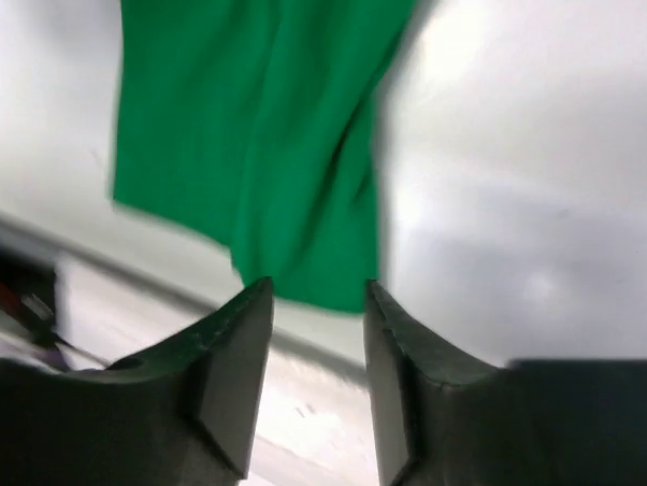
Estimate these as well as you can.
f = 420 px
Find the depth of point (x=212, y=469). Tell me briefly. It's about 0.079 m away.
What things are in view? A green cloth, a white table, dark gripper fingers and some blurry dark items at the left edge are in view.
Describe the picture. A creased green cloth lies on a white surface, seen from above between two dark gripper fingers.
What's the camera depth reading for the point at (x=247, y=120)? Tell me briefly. Roughly 0.250 m from the viewpoint.
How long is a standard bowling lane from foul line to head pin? It is 60 feet, or about 18.3 metres, long.
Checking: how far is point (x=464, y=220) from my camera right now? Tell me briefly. 0.228 m from the camera.
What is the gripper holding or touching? Nothing, as far as can be seen
